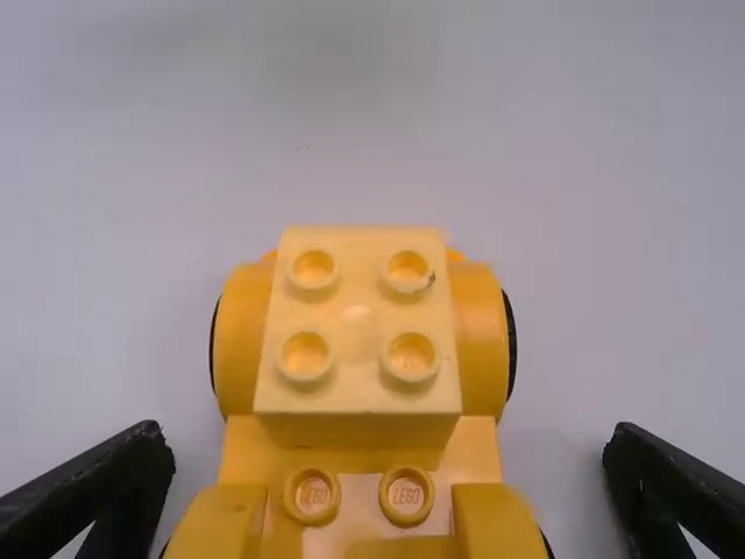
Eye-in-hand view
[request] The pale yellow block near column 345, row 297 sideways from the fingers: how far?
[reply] 0.3 inches left
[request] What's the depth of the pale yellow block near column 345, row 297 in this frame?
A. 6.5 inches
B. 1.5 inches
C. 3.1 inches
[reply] C
